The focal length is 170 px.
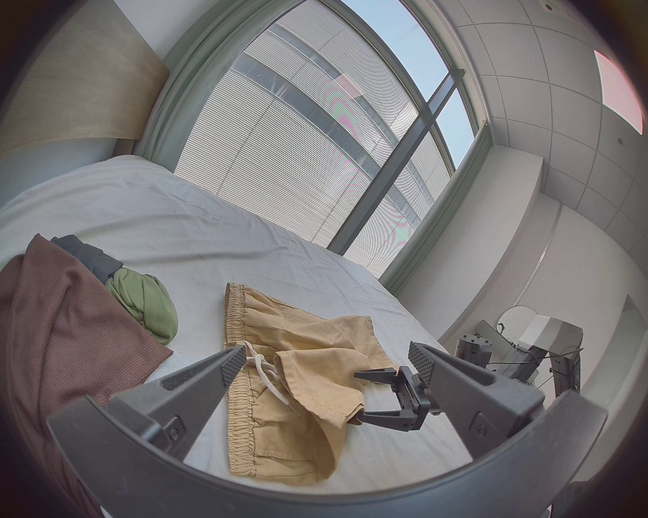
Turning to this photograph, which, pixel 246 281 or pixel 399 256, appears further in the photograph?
pixel 399 256

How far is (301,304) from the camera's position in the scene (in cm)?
48.1

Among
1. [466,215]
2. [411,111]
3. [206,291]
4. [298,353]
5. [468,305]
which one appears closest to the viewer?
[298,353]

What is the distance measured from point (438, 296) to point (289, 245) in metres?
1.90

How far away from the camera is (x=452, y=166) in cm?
176.9

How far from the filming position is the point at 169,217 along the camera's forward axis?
39.4 centimetres

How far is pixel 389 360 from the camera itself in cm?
46.8

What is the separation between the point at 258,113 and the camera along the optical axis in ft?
2.61

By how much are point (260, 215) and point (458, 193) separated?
2.30m

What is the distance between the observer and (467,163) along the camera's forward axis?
1659 millimetres

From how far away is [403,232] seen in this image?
185.8 centimetres

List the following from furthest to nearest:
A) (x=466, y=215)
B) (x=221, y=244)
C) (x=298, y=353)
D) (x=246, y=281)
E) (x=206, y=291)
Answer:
(x=466, y=215)
(x=221, y=244)
(x=246, y=281)
(x=206, y=291)
(x=298, y=353)

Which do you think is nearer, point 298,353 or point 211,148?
point 298,353

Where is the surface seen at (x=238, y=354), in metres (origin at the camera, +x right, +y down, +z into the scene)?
(-0.046, 0.050, 0.082)

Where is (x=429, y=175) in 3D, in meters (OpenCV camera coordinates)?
(1.169, -0.943, 1.651)

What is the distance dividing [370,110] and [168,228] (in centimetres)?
148.3

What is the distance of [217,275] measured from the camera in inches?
14.25

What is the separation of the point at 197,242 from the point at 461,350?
1.991 ft

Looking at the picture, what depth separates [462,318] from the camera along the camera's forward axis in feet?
5.96

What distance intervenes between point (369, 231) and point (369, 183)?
439 mm

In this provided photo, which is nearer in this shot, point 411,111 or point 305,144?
point 305,144

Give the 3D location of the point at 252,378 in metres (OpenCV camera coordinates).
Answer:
(-0.096, 0.158, 0.198)

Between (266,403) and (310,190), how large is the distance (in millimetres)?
1239
